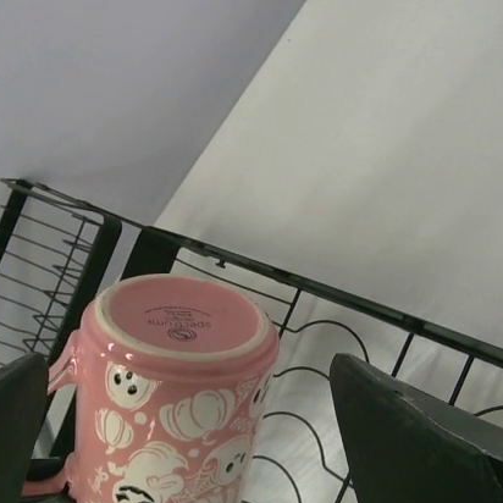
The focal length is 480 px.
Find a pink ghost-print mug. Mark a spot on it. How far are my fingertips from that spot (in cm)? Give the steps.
Where the fingertips would meet: at (188, 362), depth: about 14.9 cm
Pink ghost-print mug: at (169, 359), depth: about 17.4 cm
Forward = object depth - fingertip depth = 17.4 - 14.9 = 2.5 cm
Right of the fingertips: about -0.8 cm
Down from the fingertips: about 0.2 cm
Straight-line distance = sqrt(forward^2 + right^2 + down^2) = sqrt(2.5^2 + (-0.8)^2 + 0.2^2) = 2.6 cm
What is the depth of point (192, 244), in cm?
40.0
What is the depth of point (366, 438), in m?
0.120
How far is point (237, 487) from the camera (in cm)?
22.0
